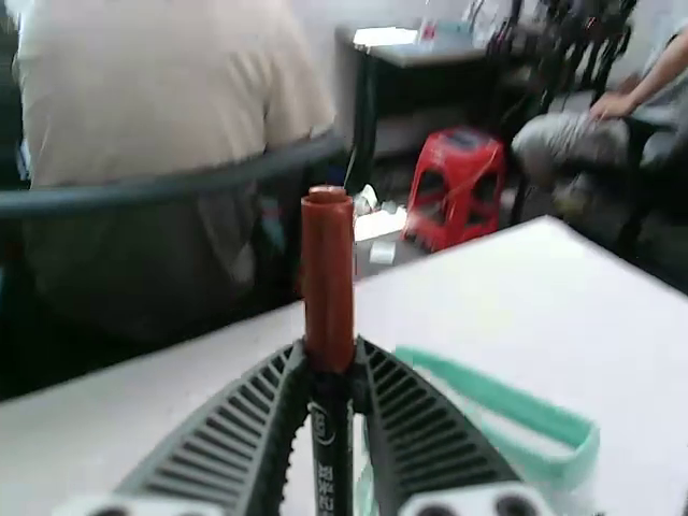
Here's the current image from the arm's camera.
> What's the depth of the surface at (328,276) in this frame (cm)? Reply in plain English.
The estimated depth of the surface at (328,276) from the camera is 11.4cm.
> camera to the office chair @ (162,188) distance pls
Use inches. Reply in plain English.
The range from the camera to the office chair @ (162,188) is 19.9in.
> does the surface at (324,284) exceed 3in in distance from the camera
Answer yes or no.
yes
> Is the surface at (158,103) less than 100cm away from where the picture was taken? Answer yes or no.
yes
